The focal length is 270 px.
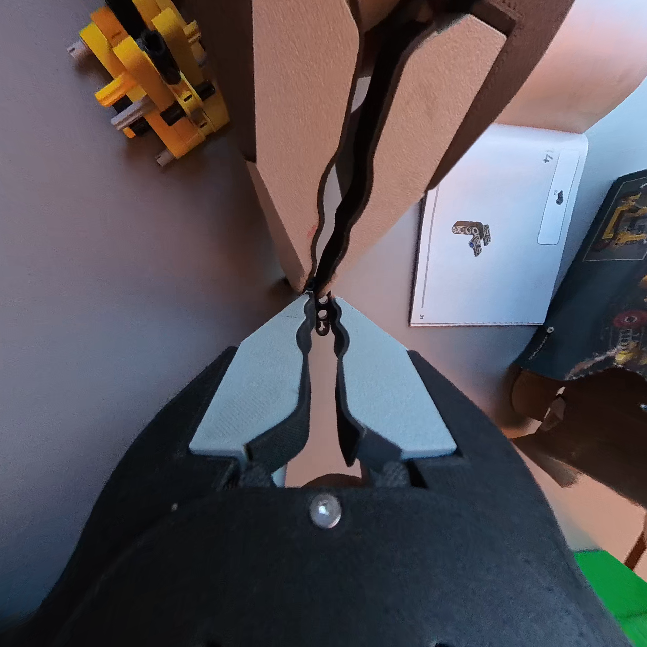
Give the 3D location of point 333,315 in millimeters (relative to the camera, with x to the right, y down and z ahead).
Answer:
(5, -4, 126)

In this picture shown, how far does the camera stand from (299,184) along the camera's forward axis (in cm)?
8.7

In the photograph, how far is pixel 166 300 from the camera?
0.15 m

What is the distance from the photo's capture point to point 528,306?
0.616ft

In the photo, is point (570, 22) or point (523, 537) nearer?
point (523, 537)

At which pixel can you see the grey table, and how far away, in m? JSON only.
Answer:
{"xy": [105, 280], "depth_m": 0.142}

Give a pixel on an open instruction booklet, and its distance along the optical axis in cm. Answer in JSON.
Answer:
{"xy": [490, 238], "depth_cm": 17.3}

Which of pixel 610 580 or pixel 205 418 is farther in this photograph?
pixel 610 580

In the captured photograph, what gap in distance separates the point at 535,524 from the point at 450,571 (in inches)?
0.88

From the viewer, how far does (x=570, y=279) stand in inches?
7.31

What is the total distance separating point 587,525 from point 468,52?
384mm

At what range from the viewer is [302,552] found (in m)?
0.04

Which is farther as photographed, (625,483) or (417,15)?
(625,483)

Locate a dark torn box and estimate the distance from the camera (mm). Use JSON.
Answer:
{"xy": [595, 280], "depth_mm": 170}

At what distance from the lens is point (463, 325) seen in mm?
185

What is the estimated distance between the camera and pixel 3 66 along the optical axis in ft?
0.38

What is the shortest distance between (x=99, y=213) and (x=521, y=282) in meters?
0.25

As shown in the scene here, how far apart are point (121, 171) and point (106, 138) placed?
0.01m

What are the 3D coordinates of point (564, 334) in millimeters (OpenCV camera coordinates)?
(156, 7, 176)

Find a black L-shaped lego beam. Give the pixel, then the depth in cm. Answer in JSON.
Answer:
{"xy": [322, 316], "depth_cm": 14.2}

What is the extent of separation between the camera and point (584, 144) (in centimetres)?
16.7
